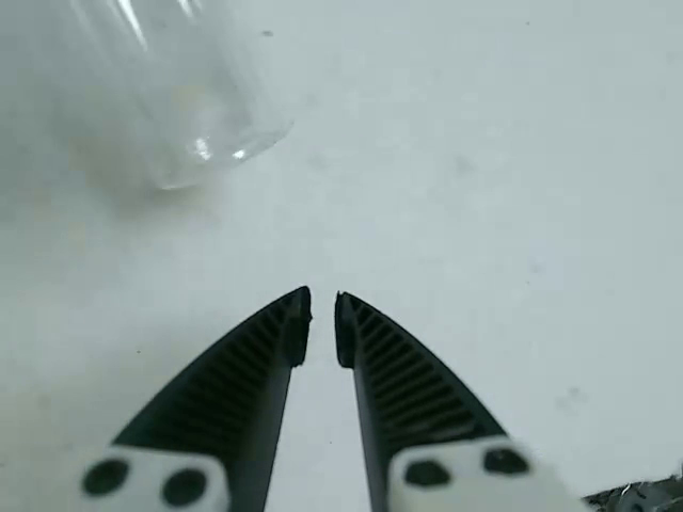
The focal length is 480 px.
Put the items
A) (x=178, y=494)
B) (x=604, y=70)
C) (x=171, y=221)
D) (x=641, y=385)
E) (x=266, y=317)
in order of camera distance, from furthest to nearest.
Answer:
(x=641, y=385) > (x=604, y=70) > (x=171, y=221) > (x=266, y=317) > (x=178, y=494)

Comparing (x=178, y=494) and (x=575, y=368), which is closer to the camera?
(x=178, y=494)

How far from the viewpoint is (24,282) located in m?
0.151

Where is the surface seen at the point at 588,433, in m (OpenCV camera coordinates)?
(0.132, 0.098, 0.268)

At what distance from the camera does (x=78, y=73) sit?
143 mm

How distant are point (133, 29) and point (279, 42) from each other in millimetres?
44

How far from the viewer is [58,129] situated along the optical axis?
144mm

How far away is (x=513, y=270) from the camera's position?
0.220 meters

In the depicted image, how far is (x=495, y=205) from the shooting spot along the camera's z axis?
0.208m

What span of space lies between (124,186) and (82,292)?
3.8 cm

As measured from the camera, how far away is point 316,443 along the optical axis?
20.5cm

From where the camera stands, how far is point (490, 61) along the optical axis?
0.189 metres

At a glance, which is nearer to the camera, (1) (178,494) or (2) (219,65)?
(1) (178,494)

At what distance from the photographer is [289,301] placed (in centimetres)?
13.1

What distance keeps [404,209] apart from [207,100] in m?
0.083

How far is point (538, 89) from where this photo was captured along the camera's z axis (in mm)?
201

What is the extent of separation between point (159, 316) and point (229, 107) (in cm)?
7.6

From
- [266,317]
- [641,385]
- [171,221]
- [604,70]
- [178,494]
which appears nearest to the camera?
[178,494]

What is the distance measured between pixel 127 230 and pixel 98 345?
4.1 centimetres

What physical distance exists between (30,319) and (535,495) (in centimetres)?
15.5

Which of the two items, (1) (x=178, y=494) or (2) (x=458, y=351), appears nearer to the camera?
(1) (x=178, y=494)

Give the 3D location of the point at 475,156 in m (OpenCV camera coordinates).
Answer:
(0.052, -0.041, 0.198)

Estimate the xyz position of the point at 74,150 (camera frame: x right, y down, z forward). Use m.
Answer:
(-0.084, -0.032, 0.147)
